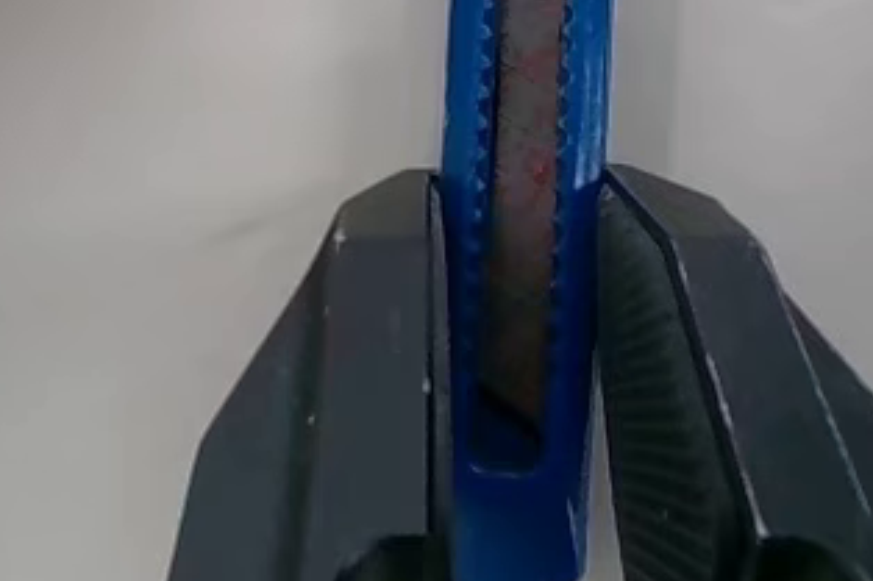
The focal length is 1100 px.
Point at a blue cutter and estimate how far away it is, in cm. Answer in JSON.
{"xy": [535, 20], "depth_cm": 10.0}
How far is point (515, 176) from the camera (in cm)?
9.7
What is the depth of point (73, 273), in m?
0.104
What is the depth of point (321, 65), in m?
0.104
